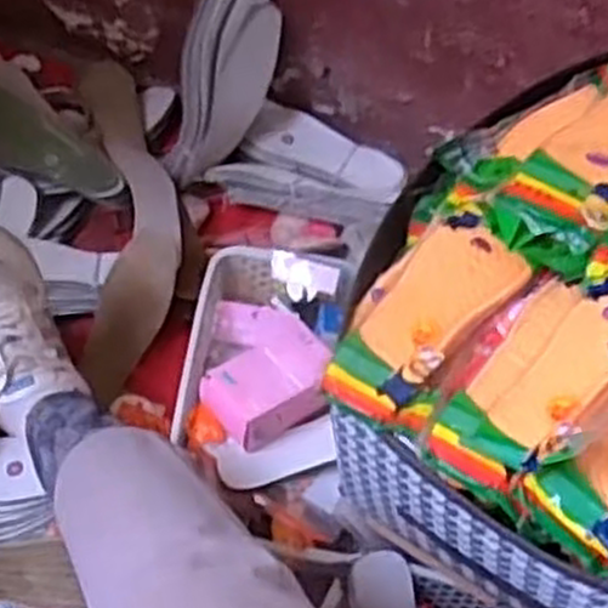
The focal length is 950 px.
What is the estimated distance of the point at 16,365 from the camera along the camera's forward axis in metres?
0.81

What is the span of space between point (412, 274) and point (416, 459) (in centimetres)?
13.5

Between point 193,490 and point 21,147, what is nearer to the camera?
point 193,490

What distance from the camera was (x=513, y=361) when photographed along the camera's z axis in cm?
59.8

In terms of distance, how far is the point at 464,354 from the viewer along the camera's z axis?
635mm

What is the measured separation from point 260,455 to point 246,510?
4.8 cm

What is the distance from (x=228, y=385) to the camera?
809 mm

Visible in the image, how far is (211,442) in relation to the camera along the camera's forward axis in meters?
0.83

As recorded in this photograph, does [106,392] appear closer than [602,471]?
No

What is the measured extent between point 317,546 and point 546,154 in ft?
1.21

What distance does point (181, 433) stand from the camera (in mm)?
824

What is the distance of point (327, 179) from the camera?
110.0 cm

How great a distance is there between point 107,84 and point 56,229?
215 mm

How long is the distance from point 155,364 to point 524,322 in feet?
1.48

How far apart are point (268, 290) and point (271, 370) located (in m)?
0.16

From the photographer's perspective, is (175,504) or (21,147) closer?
(175,504)

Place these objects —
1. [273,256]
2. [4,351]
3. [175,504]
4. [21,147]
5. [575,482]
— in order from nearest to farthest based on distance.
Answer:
[575,482]
[175,504]
[4,351]
[273,256]
[21,147]

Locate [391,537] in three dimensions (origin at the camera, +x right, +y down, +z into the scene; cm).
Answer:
(6.9, 18.5, 74.5)

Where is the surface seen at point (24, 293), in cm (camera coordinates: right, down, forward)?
(-23.7, -0.9, 81.1)

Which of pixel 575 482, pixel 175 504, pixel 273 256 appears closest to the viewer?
pixel 575 482

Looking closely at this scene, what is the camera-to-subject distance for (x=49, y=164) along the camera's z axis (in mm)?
1014

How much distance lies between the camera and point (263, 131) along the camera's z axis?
1.13 meters

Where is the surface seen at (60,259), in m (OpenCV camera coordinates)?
(-0.248, -0.045, 0.973)
